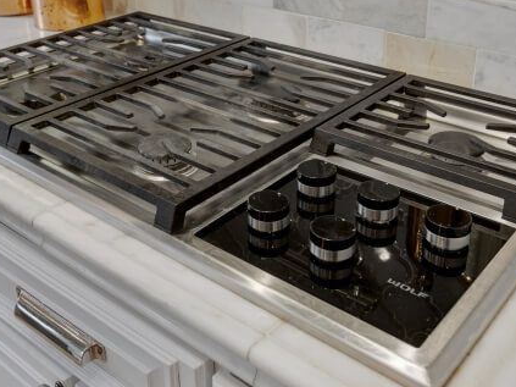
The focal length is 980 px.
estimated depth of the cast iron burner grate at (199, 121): 135 centimeters
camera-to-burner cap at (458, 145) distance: 126 centimeters
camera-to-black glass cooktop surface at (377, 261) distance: 106 centimeters
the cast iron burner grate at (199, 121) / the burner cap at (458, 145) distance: 35 centimeters
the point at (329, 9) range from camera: 157 centimeters
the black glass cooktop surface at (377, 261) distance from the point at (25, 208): 42 centimeters
